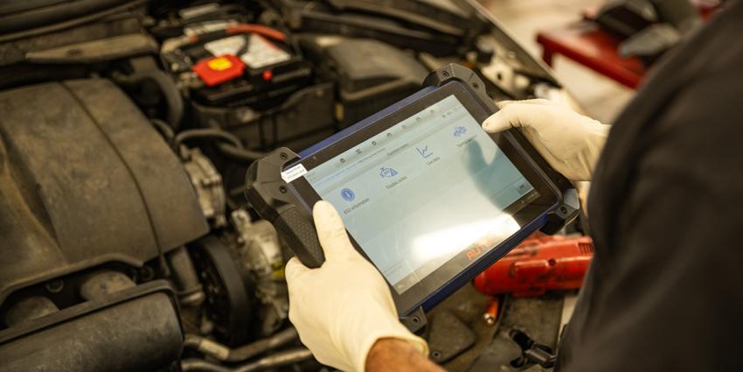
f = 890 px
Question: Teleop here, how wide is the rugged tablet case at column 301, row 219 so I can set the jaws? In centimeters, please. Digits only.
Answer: 29.2

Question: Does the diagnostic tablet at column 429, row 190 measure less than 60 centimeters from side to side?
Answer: yes

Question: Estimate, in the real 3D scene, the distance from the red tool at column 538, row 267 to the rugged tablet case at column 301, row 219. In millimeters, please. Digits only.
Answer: 323

